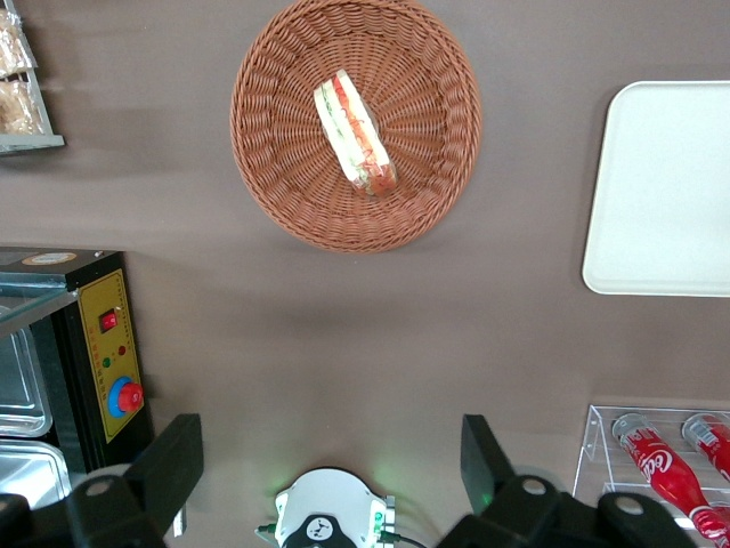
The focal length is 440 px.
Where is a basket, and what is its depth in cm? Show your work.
Location: (274, 171)
Endpoints: (230, 126), (481, 126)
Span in the image = 481 - 230 = 251 px
Real span ~ 29.3 cm
Distance from the camera = focal length * real span / span in the image = 440 * 29.3 / 251 = 51.4 cm
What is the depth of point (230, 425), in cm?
72.6
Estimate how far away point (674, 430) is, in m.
0.666
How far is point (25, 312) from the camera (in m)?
0.472
